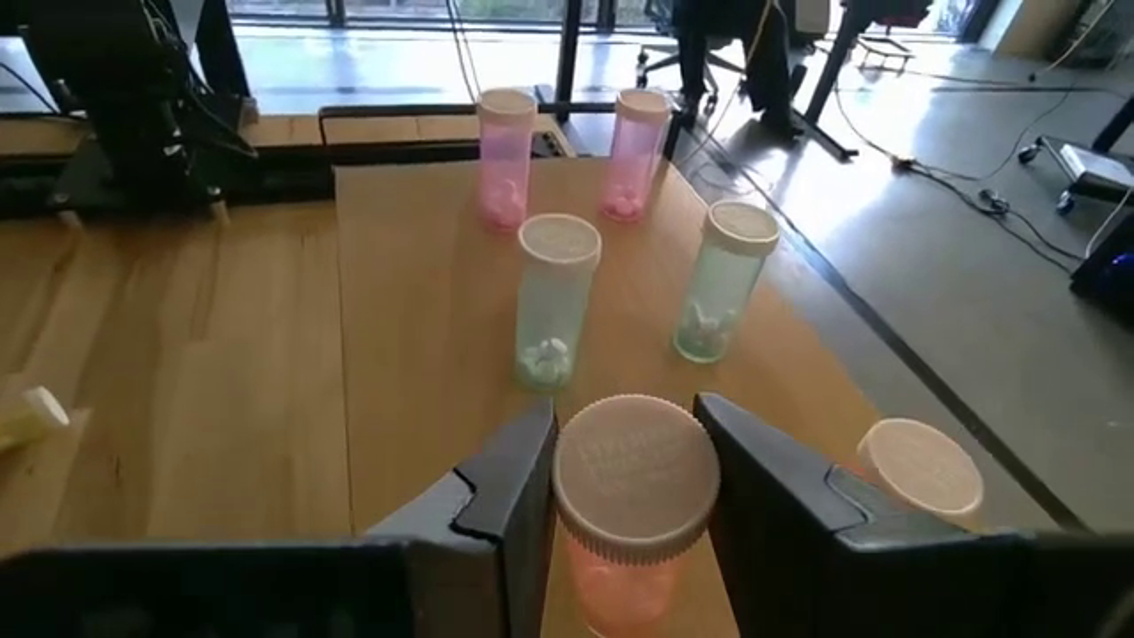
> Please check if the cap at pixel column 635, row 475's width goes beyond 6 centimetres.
Nope
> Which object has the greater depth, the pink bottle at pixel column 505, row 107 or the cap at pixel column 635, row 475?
The pink bottle
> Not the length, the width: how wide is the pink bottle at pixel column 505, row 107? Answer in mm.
About 22 millimetres
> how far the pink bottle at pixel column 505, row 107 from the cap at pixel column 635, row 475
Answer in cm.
About 20.0 centimetres
